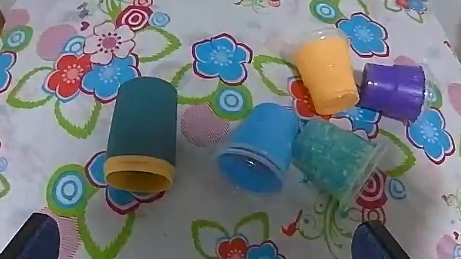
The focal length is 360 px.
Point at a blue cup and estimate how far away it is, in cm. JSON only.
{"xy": [263, 140], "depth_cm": 32.1}
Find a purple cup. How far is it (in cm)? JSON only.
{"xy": [393, 90], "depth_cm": 37.6}
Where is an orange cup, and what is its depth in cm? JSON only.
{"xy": [322, 53], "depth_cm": 38.7}
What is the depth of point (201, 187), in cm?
36.6
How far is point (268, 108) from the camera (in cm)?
35.7
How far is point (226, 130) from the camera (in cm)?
40.2
